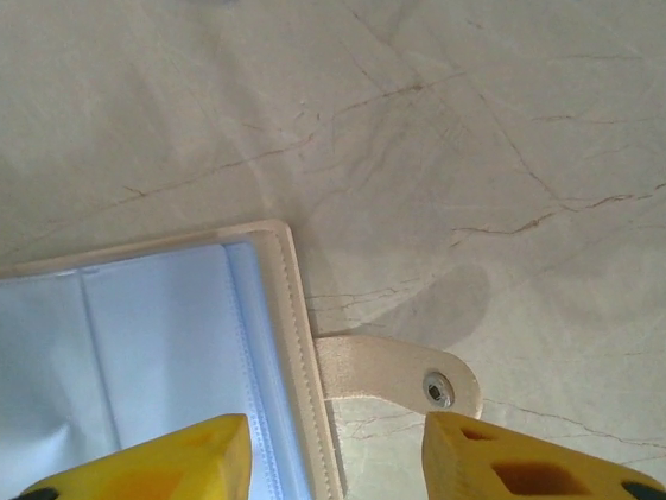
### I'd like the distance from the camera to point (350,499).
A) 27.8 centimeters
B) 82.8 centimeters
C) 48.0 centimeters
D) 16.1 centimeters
D

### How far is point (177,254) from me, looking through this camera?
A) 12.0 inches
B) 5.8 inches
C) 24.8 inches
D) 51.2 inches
B

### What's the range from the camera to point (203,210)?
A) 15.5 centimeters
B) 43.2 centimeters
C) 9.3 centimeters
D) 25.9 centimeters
A

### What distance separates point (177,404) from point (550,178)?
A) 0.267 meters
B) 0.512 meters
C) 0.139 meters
C

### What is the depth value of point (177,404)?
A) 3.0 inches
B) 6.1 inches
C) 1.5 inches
B

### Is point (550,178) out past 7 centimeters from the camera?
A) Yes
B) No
A

